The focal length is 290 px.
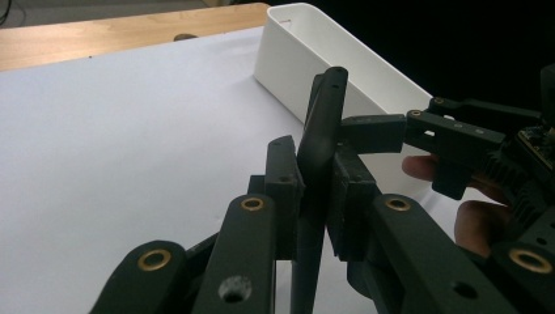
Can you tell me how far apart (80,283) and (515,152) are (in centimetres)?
27.7

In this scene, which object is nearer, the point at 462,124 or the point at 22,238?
the point at 462,124

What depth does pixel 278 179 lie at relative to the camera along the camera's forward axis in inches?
3.05

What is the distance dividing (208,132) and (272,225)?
0.269 metres

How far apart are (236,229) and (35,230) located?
0.229 metres

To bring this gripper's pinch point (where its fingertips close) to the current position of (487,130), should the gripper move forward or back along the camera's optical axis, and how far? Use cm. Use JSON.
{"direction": "forward", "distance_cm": 3.5}

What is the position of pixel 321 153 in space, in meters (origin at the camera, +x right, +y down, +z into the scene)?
(0.014, -0.001, 0.089)

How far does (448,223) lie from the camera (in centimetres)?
35.2

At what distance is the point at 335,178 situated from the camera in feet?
0.277

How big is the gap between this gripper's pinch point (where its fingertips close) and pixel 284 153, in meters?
0.018

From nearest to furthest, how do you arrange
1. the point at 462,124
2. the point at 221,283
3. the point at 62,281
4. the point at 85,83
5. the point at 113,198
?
the point at 221,283 → the point at 462,124 → the point at 62,281 → the point at 113,198 → the point at 85,83

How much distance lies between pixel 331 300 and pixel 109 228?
197 millimetres

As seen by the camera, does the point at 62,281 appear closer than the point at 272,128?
Yes

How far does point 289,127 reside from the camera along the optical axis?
36.6 centimetres

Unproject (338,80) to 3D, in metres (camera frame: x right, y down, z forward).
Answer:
(0.023, -0.029, 0.108)

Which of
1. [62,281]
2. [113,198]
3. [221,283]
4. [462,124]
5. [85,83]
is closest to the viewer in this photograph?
[221,283]

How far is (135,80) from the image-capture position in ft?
1.088

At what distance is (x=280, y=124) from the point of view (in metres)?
0.364

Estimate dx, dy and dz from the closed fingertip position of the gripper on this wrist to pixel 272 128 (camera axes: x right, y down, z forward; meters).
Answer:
(-0.016, -0.037, 0.244)

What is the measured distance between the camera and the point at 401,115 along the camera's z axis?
16.7 cm

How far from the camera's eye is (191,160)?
0.290 meters

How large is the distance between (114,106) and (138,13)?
153.1 centimetres

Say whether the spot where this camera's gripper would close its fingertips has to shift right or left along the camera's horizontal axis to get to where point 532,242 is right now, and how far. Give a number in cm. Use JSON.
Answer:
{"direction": "right", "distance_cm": 7.8}

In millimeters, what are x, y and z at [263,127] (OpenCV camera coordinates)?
(-17, -37, 351)

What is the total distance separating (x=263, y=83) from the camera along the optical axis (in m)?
0.390

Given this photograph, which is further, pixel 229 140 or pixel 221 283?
pixel 229 140

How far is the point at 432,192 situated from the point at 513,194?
0.261 meters
